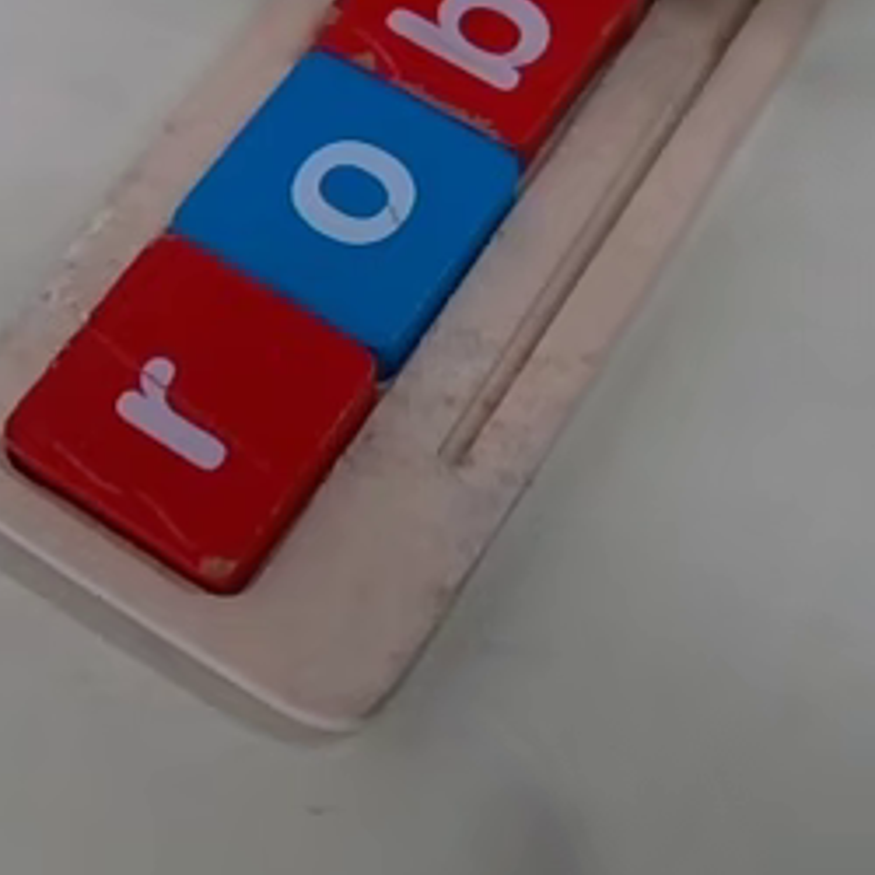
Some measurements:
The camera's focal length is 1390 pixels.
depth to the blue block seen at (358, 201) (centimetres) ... 16.1
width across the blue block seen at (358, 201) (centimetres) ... 3.2
